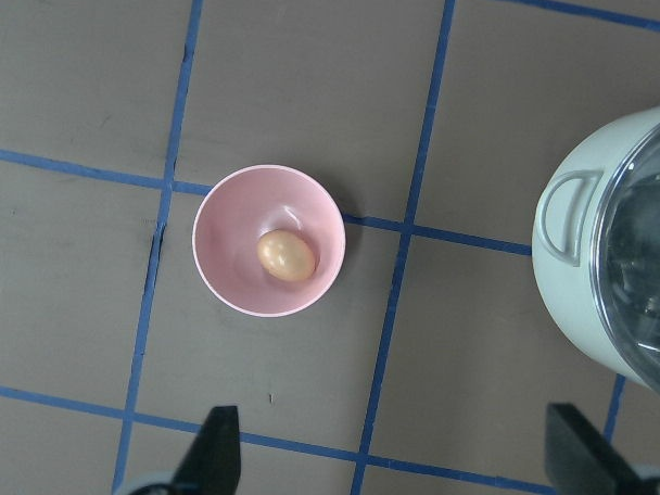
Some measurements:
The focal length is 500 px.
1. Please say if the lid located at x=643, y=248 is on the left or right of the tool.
Right
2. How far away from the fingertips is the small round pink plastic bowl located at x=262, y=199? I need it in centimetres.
34.7 centimetres
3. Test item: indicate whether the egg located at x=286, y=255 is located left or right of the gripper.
Left
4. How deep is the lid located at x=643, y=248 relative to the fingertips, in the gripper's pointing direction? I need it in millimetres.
296 millimetres
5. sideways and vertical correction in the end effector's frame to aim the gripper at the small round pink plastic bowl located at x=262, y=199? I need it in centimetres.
Left 9.7 centimetres / up 5.9 centimetres
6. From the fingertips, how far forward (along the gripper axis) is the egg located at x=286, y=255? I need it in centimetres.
30.3 centimetres
